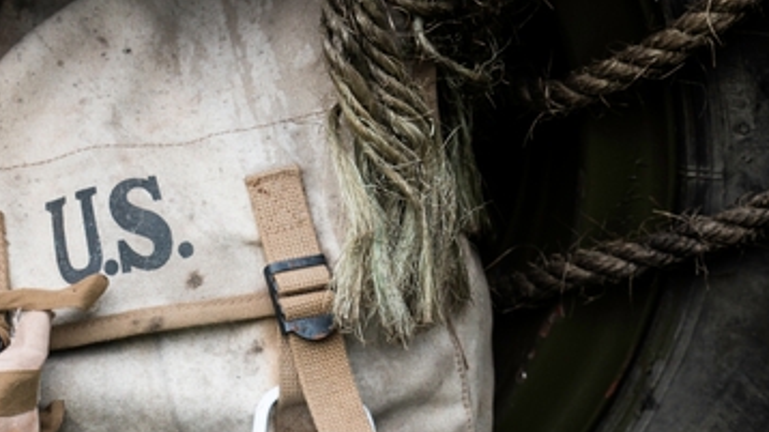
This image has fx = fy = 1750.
**To pick up the metal buckle at x=299, y=323, how wide is it across?**
32 mm

**Could you estimate how far the canvas webbing strap at x=318, y=338 is from the camera?**
818 mm

**Estimate how far the metal buckle at x=299, y=323 lies from the canvas webbing strap at x=318, y=338 in the physical scene.**
11 mm

